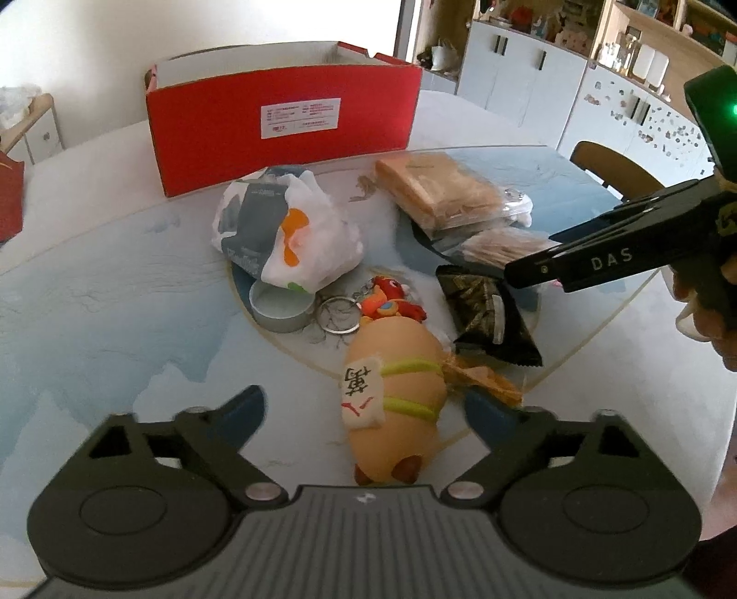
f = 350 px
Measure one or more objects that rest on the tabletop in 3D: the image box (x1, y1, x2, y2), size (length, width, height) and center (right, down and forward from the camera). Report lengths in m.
1. black snack packet: [436, 265, 543, 366], [0.087, 0.045, 0.033], [0.062, 0.013, 0.201] m

